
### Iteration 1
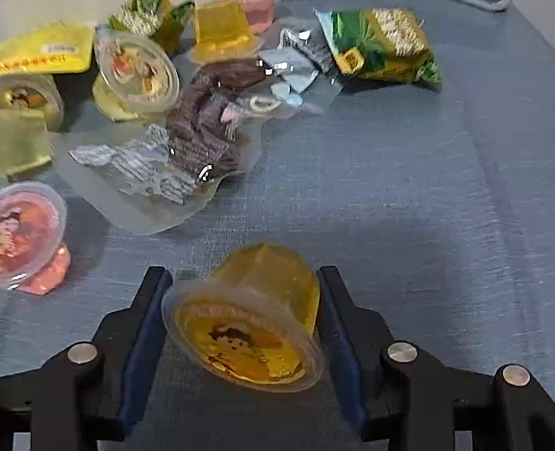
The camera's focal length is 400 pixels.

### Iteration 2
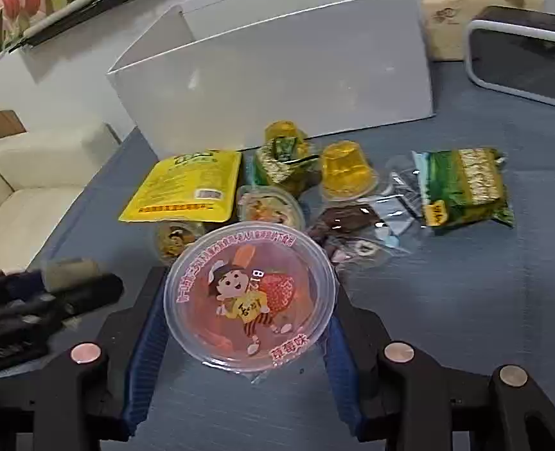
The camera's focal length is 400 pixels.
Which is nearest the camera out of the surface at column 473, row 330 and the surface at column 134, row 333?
The surface at column 134, row 333, by the look of it.
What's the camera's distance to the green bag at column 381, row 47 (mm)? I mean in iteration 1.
Roughly 185 mm.
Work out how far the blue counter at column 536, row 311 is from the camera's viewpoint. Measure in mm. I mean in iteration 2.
That's 188 mm.
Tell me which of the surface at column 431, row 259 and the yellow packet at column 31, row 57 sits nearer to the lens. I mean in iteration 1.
Should be the surface at column 431, row 259.
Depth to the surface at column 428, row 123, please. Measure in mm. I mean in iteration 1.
The depth is 188 mm.
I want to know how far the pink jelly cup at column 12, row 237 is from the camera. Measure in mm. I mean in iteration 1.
123 mm or so.
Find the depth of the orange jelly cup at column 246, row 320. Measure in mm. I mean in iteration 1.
Its depth is about 95 mm.
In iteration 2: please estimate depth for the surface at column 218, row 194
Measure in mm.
Its depth is about 296 mm.
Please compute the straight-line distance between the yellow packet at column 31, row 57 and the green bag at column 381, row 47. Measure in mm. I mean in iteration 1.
roughly 193 mm
